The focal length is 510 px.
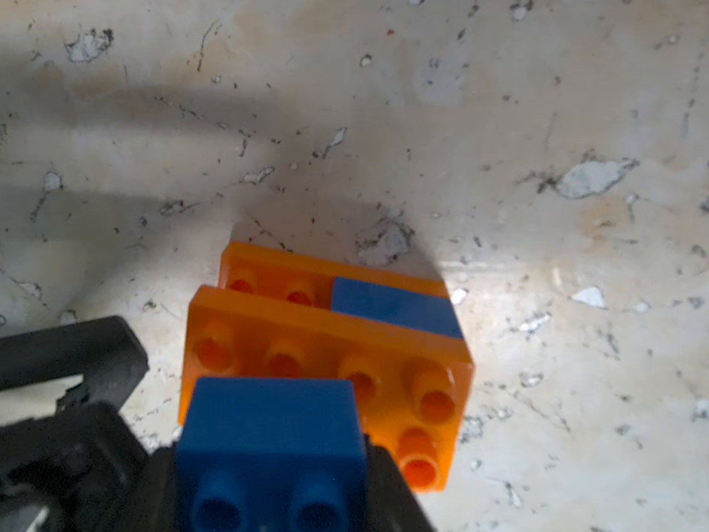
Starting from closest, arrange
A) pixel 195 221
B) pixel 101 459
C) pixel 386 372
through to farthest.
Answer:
pixel 101 459
pixel 386 372
pixel 195 221

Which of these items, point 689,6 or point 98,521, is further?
point 689,6

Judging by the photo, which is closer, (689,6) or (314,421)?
(314,421)

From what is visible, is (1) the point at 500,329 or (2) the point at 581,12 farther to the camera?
(1) the point at 500,329

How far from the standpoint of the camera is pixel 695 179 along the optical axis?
0.472 ft

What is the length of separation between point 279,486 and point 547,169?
10.0cm

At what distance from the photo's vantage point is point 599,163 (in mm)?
141

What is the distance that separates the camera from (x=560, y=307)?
155 mm

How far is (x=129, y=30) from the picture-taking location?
0.406ft

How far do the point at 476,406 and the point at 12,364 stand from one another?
127mm

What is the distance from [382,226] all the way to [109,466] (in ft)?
0.295

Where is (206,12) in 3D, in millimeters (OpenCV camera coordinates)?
(-39, -63, 123)

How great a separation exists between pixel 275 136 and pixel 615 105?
3.31 inches

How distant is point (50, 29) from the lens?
12.2cm

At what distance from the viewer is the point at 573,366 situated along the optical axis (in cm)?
16.2

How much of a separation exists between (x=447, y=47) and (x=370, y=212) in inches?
1.74

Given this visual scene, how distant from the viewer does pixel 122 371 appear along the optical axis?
0.121 metres

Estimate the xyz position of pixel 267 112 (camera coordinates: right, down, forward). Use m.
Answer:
(-0.024, -0.039, 0.133)

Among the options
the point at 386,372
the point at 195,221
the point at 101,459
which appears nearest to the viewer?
the point at 101,459

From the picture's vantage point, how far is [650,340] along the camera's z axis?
0.522 ft

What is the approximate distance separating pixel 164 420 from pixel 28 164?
8.9 centimetres

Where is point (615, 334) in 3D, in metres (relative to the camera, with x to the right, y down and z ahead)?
(0.068, 0.015, 0.158)

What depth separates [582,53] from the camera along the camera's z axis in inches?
5.19
